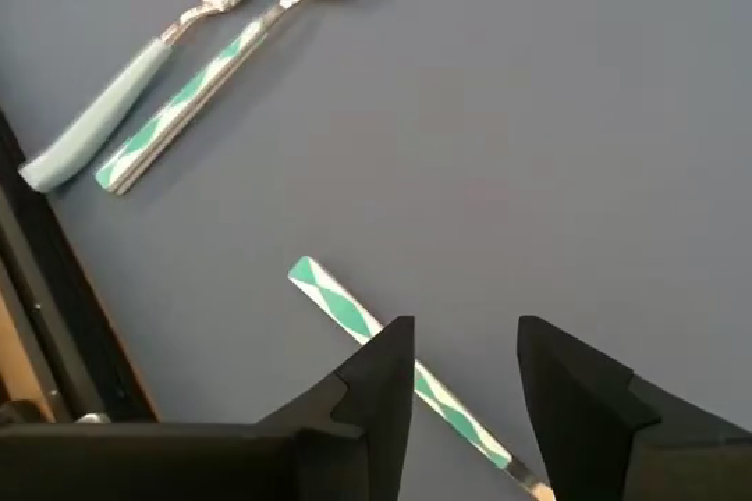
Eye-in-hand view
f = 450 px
Point the gripper at the slim utensil at x=67, y=155: going by the camera picture, up or down? Up
Quick check: fingertips to the slim utensil at x=67, y=155, along the approach axis, how far? Approx. 10.1cm
Is the target, the slim utensil at x=67, y=155, left or right of where the fingers are? Left
